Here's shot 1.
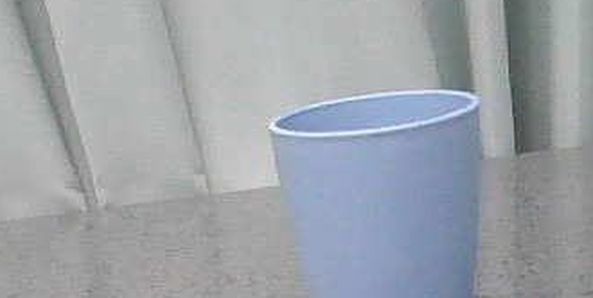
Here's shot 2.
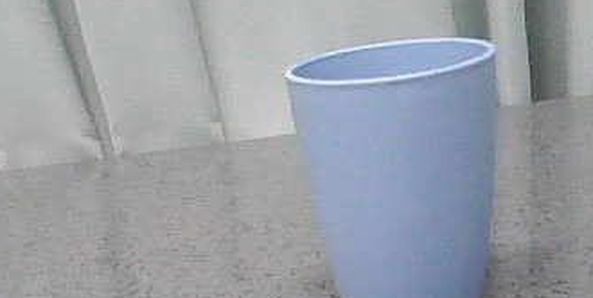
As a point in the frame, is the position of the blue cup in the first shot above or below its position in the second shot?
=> below
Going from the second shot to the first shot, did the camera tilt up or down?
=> up
